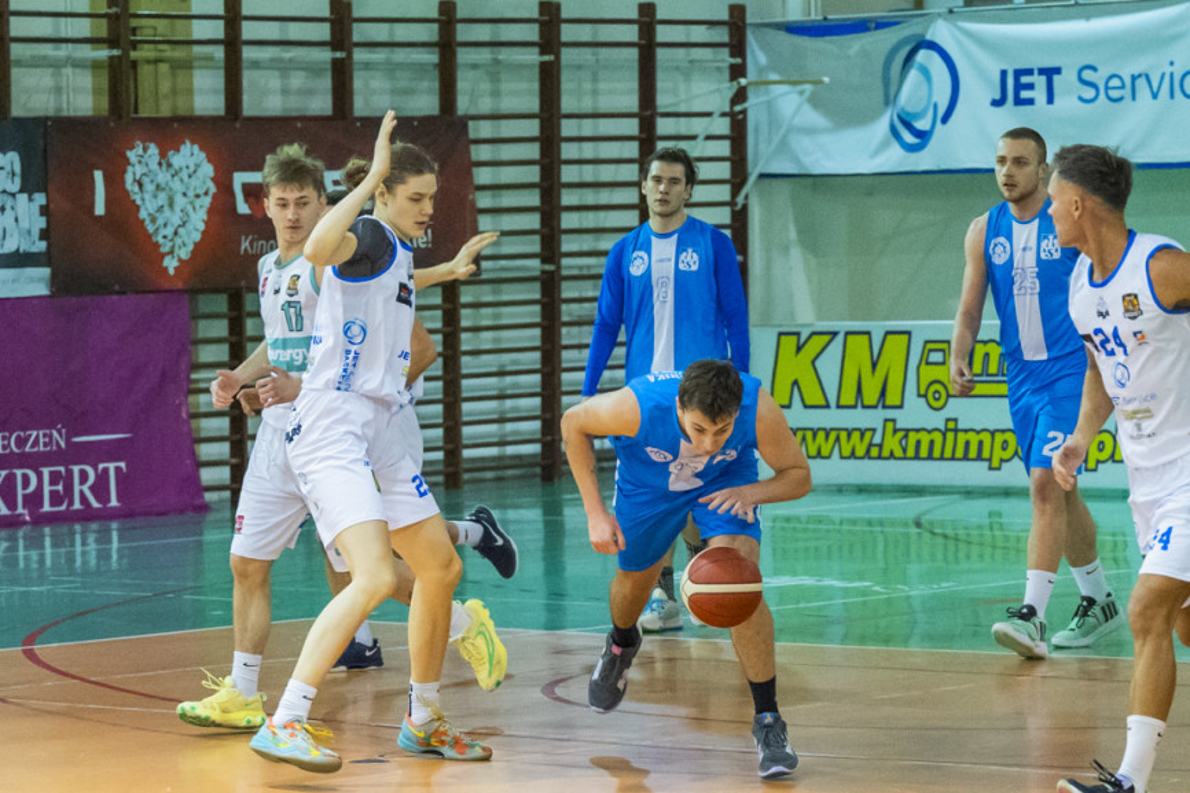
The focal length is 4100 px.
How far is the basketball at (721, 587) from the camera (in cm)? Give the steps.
Edge pixels: (680, 586), (763, 586)
Actual span: about 23.2 cm
Apparent span = 763 - 680 = 83 px
Depth = focal length * actual span / apparent span = 4100 * 23.2 / 83 = 1146.0 cm
